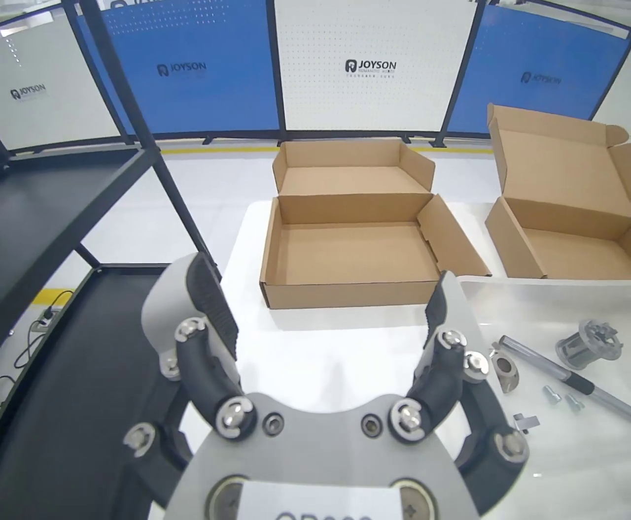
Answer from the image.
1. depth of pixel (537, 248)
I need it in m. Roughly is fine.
0.45
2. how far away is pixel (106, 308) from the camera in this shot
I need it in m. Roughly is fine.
0.60
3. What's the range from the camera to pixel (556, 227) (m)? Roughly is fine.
0.47
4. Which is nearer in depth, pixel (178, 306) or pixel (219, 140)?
pixel (178, 306)
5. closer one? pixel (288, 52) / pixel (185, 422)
pixel (185, 422)
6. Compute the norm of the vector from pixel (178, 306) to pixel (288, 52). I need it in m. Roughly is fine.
1.95
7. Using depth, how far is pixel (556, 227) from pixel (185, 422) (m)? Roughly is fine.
0.74
